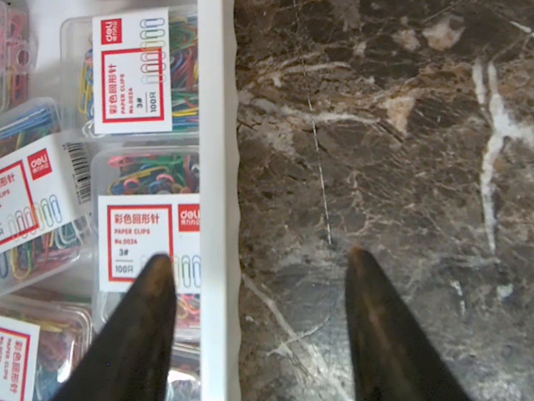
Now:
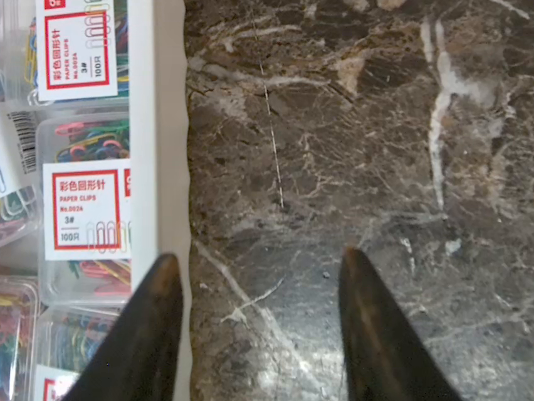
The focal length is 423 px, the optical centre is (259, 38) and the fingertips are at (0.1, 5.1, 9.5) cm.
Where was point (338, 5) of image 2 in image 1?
[388, 44]
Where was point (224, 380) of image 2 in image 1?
out of view
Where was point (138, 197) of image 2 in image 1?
[206, 236]
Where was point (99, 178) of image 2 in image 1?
[154, 212]
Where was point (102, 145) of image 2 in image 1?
[155, 179]
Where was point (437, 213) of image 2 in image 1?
[489, 257]
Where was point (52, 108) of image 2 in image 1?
[106, 140]
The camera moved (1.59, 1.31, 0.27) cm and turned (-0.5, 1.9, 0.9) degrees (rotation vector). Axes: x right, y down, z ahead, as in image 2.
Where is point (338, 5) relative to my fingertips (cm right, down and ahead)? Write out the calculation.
Same point in image 1: (388, 44)
Lens distortion: small
With the camera's turn undone = (388, 44) rotated by (0.5, -1.9, -0.9) degrees = (373, 38)
Parallax in x = 373 - 338 = 35 px
Pixels from centre = 373 - 259 = 114 px
Depth = (focal length * move right - pixels from centre * move ahead) / parallax = (423 * 1.59 - 114 * 0.27) / 35 = (672.57 - 30.78) / 35 = 641.79 / 35 = 18.3 cm
Right of the camera = (x - centre x) * depth / focal length = (338 - 259) * 18.3 / 423 = 3.4 cm
Down from the camera = (y - centre y) * depth / focal length = (5 - 38) * 18.3 / 423 = -1.4 cm
From the fingertips = (right, down, depth) - fingertips = (3.4, -1.4, 18.3) - (0.1, 5.1, 9.5) = (3.3, -6.5, 8.8) cm
Between the fingers? no
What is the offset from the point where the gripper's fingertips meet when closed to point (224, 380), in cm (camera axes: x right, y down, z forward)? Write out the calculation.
Same point in image 1: out of view, so can't triangulate
Estimated depth: about 18.2 cm
Right of the camera: about -1.5 cm
Down from the camera: about 13.7 cm
From the fingertips = (right, down, depth) - fingertips = (-1.5, 13.7, 18.2) - (0.1, 5.1, 9.5) = (-1.6, 8.6, 8.7) cm
Between the fingers? no
